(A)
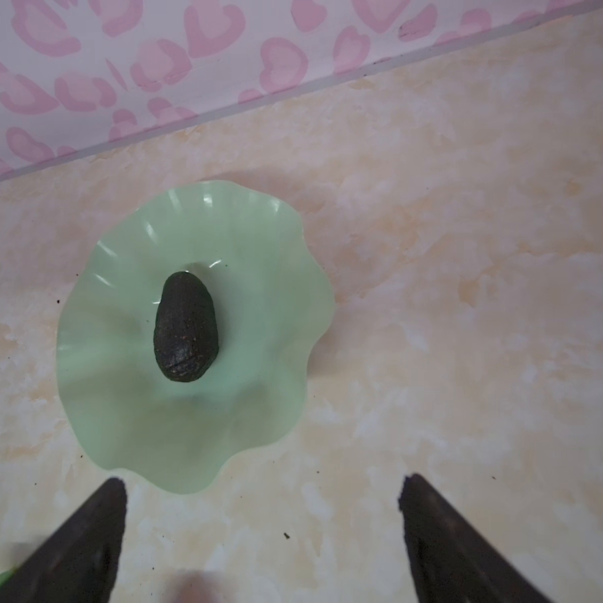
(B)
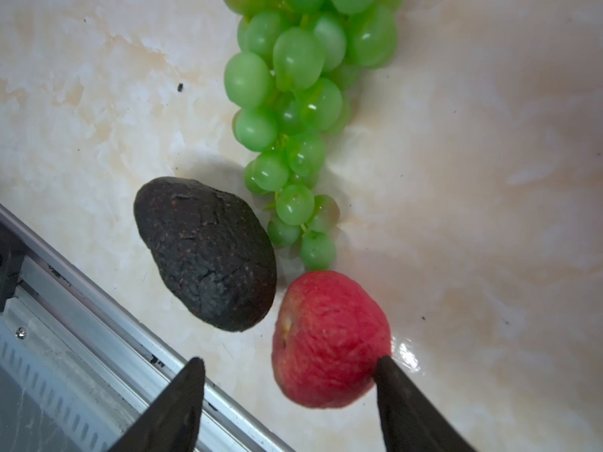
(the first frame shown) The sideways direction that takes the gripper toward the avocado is left.
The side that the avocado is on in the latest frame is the left.
